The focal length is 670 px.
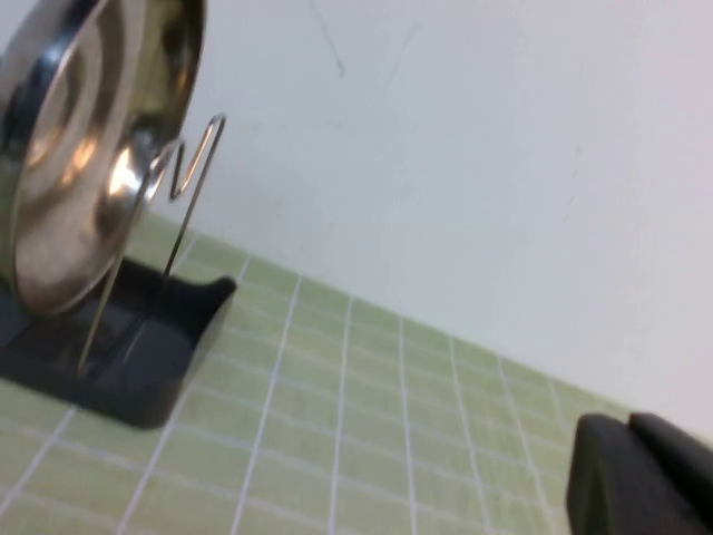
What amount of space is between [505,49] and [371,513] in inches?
13.77

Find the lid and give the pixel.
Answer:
[90,146]

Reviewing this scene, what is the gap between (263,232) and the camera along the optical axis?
59.0cm

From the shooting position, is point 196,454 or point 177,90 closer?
point 196,454

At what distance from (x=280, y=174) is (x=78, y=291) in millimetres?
212

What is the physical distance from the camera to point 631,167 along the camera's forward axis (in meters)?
0.547

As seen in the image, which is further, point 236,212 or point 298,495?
point 236,212

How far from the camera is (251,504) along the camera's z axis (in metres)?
0.352

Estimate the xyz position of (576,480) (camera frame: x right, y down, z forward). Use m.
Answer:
(0.038, 0.034, 0.116)

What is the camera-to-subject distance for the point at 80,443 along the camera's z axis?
340mm

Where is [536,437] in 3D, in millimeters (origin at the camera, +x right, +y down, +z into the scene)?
(141, 120, 526)

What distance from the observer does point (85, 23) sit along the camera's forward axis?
0.885 feet

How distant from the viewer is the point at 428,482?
0.426 metres

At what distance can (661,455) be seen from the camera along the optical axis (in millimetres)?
98

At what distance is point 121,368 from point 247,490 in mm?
114

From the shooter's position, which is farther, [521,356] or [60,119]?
[521,356]

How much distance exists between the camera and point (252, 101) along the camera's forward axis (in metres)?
0.544

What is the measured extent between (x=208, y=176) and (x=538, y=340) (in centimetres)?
32.8
